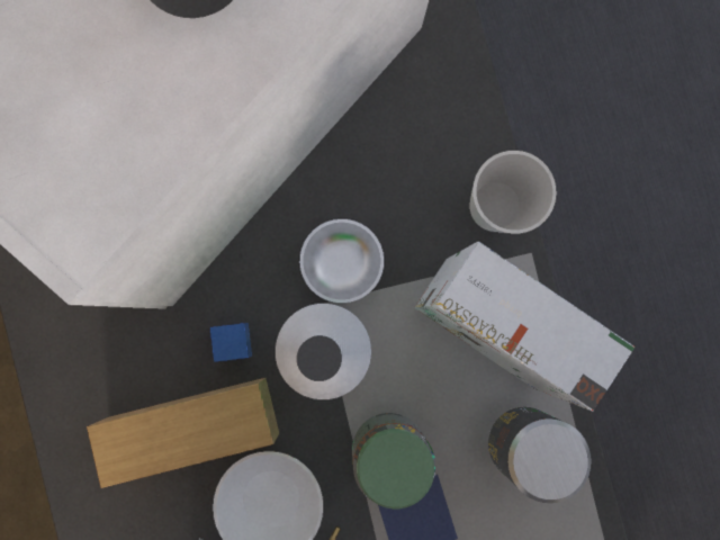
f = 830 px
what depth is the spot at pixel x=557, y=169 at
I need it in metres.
1.498 m
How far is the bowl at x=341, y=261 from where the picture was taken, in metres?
0.849 m
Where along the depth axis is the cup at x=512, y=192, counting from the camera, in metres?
0.857 m
